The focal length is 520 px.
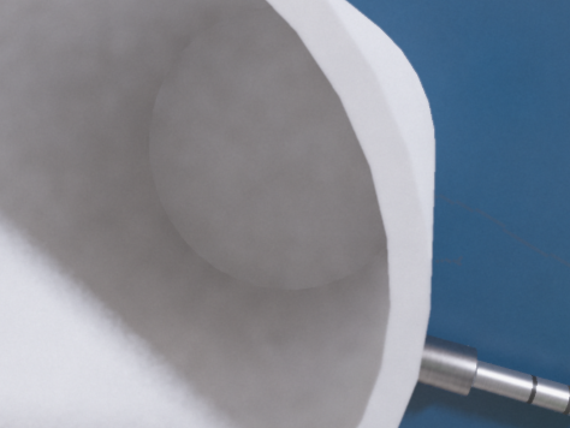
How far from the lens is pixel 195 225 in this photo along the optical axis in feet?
0.44

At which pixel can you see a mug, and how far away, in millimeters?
[146,232], 123 millimeters

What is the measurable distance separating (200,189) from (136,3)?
53 mm

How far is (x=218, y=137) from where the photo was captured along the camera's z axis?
0.13 meters

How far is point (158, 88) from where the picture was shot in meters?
0.13

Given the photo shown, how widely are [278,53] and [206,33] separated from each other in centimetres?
1.8

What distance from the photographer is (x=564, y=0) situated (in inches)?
4.12

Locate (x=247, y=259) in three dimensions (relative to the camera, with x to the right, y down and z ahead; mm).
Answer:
(-10, 12, 132)

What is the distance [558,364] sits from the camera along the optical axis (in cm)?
12.1

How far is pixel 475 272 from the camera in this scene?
121 mm

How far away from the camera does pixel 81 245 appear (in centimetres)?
10.2

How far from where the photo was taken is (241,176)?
0.415ft

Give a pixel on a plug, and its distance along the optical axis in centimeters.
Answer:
[465,372], 11.6 centimeters

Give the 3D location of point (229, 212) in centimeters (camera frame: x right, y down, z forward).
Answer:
(-1.4, 0.0, 13.0)
